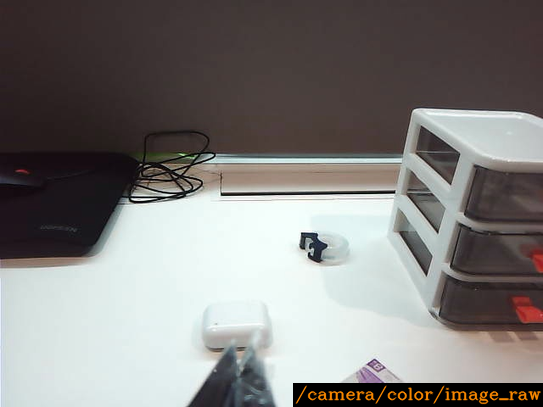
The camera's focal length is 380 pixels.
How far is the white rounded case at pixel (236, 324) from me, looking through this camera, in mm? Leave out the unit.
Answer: 303
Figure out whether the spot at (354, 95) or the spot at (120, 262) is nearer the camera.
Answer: spot at (120, 262)
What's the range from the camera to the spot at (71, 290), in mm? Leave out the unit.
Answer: 359
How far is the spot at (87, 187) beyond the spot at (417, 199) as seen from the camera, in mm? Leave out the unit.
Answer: 97
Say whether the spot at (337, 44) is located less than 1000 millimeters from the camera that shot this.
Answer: Yes
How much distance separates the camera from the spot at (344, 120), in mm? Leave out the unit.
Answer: 642
